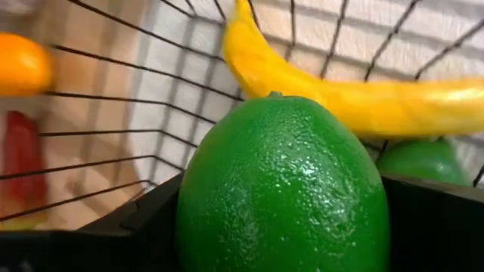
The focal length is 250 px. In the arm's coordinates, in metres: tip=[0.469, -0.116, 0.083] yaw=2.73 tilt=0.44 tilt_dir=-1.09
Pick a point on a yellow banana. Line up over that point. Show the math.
Yellow banana: pixel (341, 90)
Going straight down, the gripper lands at: (269, 177)
Gap right in the image ~ 0.030 m
Gap up in the image ~ 0.041 m
Image right, in the arm's axes = (cos(yaw), sin(yaw)) = (cos(2.73), sin(2.73)) = (-0.916, 0.400)
Image up, in the arm's axes = (-sin(yaw), cos(yaw)) = (-0.400, -0.916)
Move = gap right * image right + gap up * image up = 0.030 * (-0.916, 0.400) + 0.041 * (-0.400, -0.916) = (-0.044, -0.026) m
New position = tip + move = (0.469, -0.116) + (-0.044, -0.026) = (0.425, -0.142) m
Distance to move = sqrt((-0.044)**2 + (-0.026)**2) = 0.051 m
Lined up before the move (within 0.02 m)? 0.051 >= 0.02, so no
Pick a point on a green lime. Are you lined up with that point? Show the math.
Green lime: pixel (423, 163)
Going straight down, the gripper lands at: (269, 177)
Gap right in the image ~ 0.072 m
Gap up in the image ~ 0.002 m
Image right, in the arm's axes = (cos(yaw), sin(yaw)) = (cos(2.73), sin(2.73)) = (-0.916, 0.400)
Image up, in the arm's axes = (-sin(yaw), cos(yaw)) = (-0.400, -0.916)
Move = gap right * image right + gap up * image up = 0.072 * (-0.916, 0.400) + 0.002 * (-0.400, -0.916) = (-0.067, 0.027) m
New position = tip + move = (0.469, -0.116) + (-0.067, 0.027) = (0.402, -0.089) m
Distance to move = sqrt((-0.067)**2 + 0.027**2) = 0.072 m
Lined up (within 0.02 m)? 0.072 >= 0.02, so no
